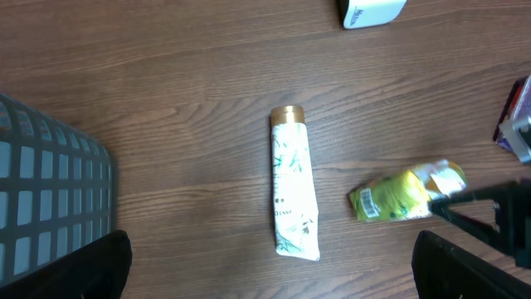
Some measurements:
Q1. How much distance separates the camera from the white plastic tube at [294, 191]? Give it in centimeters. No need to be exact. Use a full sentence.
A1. The white plastic tube at [294, 191] has a depth from the camera of 36 cm.

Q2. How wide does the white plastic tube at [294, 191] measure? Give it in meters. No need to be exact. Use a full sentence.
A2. Side to side, the width of the white plastic tube at [294, 191] is about 0.05 m.

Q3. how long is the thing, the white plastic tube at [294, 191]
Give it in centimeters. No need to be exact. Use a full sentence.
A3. From one end to the other, the white plastic tube at [294, 191] is roughly 20 cm.

